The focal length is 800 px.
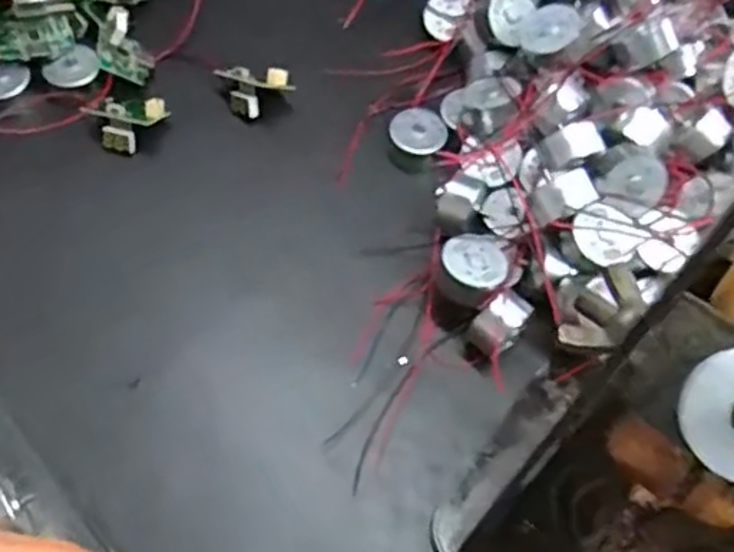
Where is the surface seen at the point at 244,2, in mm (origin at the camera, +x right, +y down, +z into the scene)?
(-57, -127, 368)

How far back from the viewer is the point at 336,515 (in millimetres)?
259

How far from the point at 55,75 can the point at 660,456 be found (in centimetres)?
29.3

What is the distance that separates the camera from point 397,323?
0.988 feet

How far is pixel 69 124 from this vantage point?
31.8 centimetres

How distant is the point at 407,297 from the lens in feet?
1.001

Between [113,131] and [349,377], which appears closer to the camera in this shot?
[349,377]

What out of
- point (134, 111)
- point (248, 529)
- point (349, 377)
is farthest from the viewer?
point (134, 111)

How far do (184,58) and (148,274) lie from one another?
4.30 inches

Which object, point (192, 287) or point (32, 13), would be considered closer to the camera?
point (192, 287)

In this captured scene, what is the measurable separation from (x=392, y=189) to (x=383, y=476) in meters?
0.117

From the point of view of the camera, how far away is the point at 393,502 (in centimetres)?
26.6

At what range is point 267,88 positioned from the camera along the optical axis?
33.5 centimetres

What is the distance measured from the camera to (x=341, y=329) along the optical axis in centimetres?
30.0

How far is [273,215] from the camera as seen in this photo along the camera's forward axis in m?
0.321

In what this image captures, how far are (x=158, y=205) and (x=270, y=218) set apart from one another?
0.045 metres

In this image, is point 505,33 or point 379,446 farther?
point 505,33

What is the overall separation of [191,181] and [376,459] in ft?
0.448

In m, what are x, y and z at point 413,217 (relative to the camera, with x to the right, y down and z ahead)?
(0.019, -0.023, 0.319)

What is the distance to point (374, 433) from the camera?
278mm

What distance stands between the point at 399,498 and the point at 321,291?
0.084m

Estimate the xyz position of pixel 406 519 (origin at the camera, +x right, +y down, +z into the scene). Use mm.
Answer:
(13, 80, 264)

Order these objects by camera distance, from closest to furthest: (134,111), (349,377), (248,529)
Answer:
(248,529) < (349,377) < (134,111)
